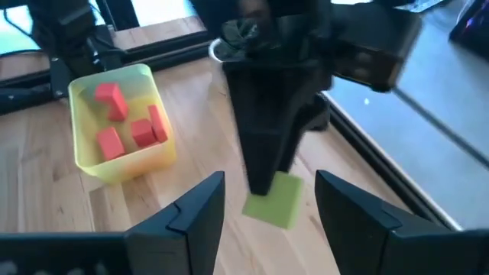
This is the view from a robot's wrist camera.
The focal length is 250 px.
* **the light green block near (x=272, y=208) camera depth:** 15.9 centimeters
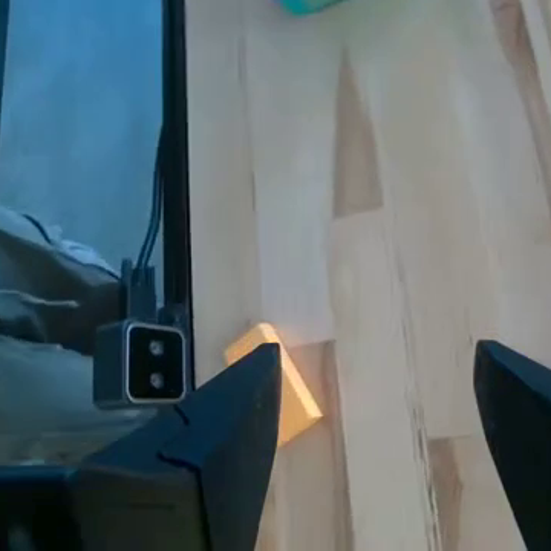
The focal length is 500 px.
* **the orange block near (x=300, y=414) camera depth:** 26.8 centimeters
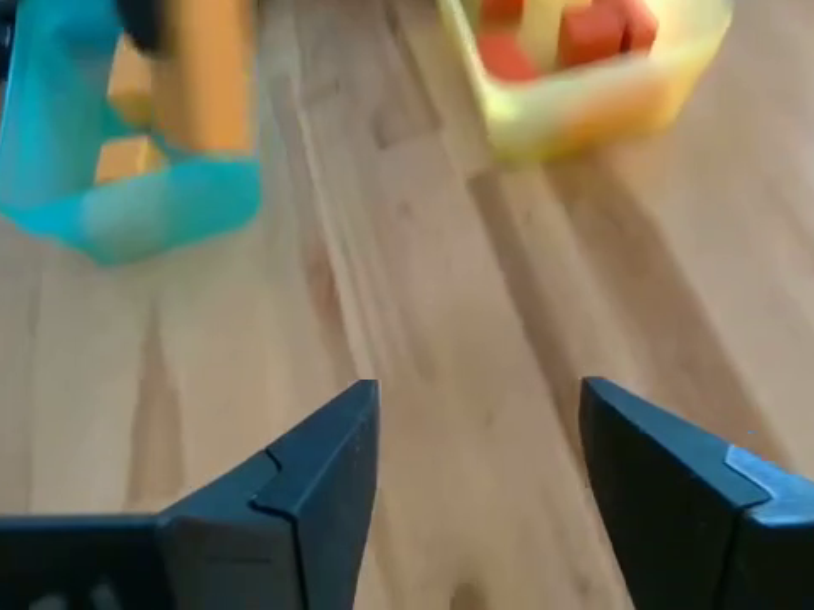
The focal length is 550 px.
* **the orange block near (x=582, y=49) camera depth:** 32.3 centimeters
